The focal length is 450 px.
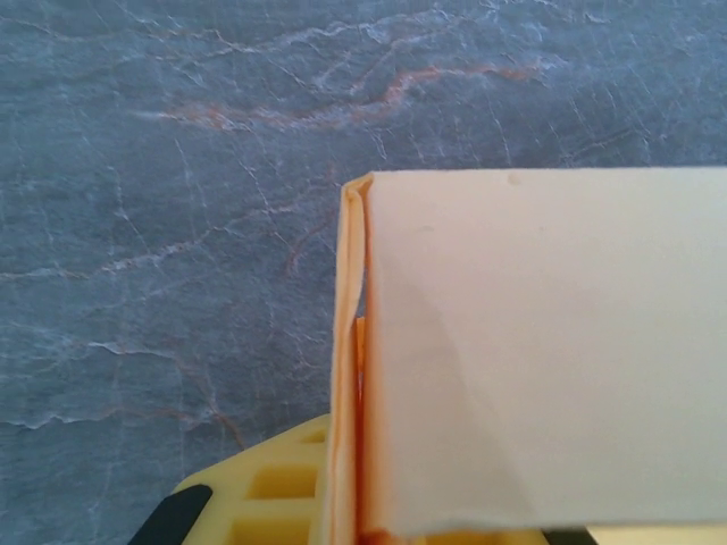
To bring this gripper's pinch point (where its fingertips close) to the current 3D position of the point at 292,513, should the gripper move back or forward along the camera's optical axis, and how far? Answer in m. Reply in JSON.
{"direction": "back", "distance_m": 0.036}

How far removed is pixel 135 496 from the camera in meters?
0.126

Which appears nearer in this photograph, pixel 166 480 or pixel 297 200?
pixel 166 480

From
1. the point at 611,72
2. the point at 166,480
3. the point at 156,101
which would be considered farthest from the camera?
the point at 611,72

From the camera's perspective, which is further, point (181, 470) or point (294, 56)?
point (294, 56)

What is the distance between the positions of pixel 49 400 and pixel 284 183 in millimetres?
98

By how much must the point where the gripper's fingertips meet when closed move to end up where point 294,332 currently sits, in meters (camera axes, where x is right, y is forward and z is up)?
(-0.022, 0.055, 0.015)

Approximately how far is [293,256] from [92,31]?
0.106 meters

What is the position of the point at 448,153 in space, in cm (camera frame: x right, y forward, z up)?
(3.7, 18.2, 4.9)

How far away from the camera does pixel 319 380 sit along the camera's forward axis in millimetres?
147

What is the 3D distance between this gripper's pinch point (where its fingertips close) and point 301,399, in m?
0.054

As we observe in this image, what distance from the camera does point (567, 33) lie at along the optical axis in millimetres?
219

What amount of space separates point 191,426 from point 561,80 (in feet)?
0.705

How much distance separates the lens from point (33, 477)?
121mm

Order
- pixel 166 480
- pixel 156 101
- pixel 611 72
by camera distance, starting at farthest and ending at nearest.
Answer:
pixel 611 72 > pixel 156 101 > pixel 166 480

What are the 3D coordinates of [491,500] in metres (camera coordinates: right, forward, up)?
(0.016, 0.053, -0.027)

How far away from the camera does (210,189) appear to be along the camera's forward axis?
0.153 m

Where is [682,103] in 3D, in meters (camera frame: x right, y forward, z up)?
(0.167, 0.228, 0.088)

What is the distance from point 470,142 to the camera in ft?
0.612

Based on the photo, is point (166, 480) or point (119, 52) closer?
point (166, 480)

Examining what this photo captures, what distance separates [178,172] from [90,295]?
0.161 ft

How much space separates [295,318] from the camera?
0.492ft

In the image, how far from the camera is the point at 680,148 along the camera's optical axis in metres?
0.220

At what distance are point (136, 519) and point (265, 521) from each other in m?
0.092

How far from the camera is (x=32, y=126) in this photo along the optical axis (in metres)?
0.142

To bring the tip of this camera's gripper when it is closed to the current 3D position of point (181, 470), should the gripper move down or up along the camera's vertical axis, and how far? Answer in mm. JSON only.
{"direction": "down", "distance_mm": 23}
